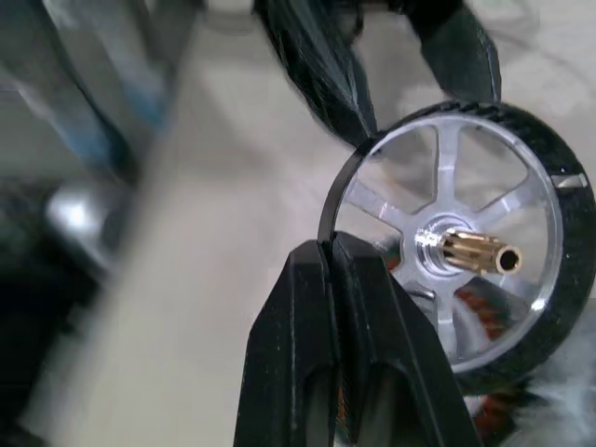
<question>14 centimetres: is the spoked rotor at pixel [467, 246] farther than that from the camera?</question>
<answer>No.</answer>
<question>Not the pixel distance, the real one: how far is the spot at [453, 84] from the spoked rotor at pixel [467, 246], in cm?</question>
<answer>Approx. 8 centimetres.</answer>
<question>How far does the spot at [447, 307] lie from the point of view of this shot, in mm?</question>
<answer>Approx. 107 millimetres.</answer>
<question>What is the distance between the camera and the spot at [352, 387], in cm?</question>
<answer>Approx. 6 centimetres.</answer>
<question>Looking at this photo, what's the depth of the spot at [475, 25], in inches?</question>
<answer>Approx. 5 inches.</answer>
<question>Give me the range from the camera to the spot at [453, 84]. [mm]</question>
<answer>Approx. 142 millimetres.</answer>
